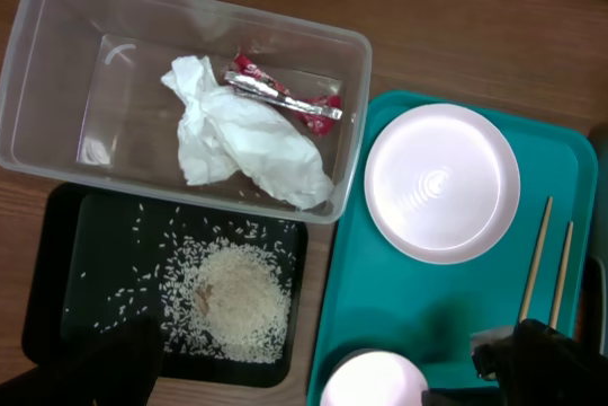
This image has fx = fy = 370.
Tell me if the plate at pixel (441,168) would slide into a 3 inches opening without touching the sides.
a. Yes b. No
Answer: b
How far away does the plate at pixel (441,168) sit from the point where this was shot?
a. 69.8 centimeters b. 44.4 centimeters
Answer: b
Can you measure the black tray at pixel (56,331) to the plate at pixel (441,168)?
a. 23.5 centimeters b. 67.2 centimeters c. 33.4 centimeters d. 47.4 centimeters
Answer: d
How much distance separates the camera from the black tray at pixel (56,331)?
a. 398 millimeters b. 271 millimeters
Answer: a
